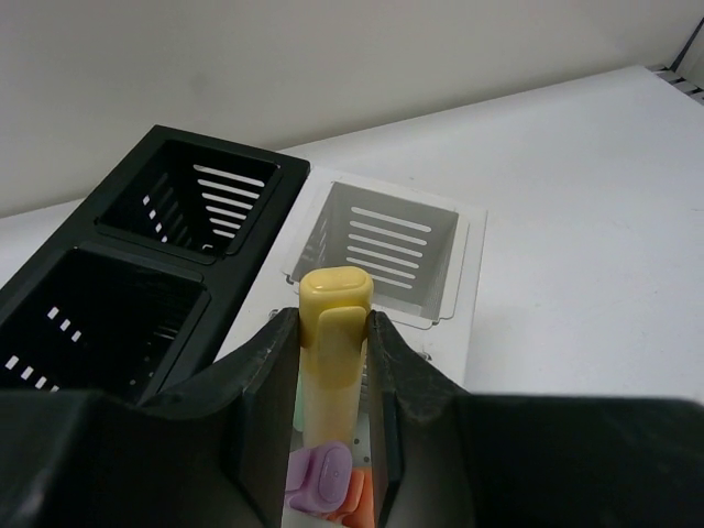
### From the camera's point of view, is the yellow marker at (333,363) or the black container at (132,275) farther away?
the black container

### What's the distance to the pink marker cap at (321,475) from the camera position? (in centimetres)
15.5 centimetres

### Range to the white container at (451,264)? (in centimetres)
22.0 centimetres

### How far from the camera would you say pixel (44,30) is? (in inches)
11.6 inches

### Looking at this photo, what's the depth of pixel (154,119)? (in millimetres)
376 millimetres

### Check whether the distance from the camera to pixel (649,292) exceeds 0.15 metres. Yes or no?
yes

